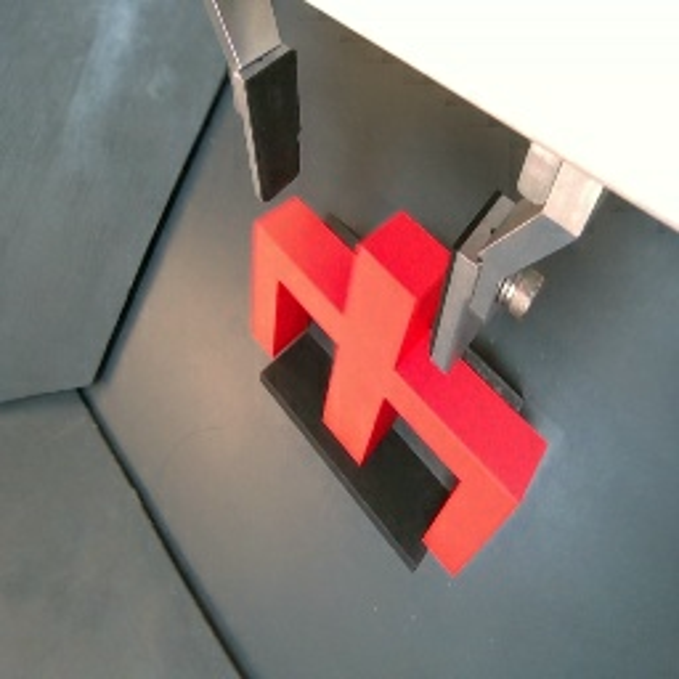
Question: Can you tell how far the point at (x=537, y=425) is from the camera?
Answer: 22.2 cm

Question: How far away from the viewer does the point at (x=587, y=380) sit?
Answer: 21.2 cm

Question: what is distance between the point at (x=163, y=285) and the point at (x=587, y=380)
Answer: 30.1 cm

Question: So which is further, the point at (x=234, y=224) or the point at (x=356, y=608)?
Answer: the point at (x=234, y=224)

